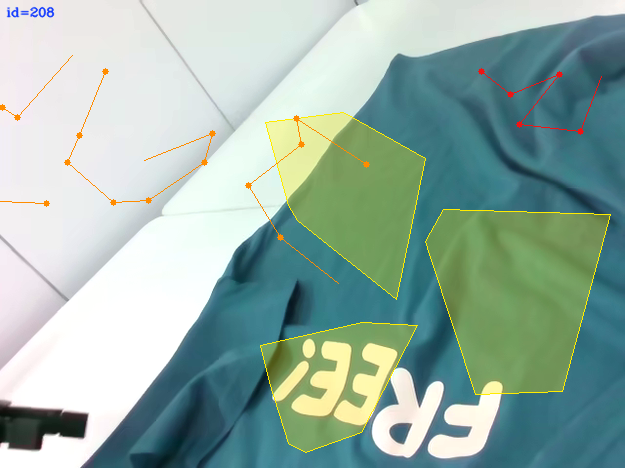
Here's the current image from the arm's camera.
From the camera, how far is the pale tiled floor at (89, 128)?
868 mm
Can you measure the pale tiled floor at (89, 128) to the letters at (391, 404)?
694 mm
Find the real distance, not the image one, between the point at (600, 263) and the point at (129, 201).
737 mm
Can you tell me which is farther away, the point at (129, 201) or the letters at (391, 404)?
the point at (129, 201)
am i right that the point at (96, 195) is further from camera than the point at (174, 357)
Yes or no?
yes
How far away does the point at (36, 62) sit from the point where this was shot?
813 mm
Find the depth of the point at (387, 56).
833 mm
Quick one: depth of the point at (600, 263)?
337 mm
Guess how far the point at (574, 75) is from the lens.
465 mm
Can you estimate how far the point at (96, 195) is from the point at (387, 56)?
471 mm
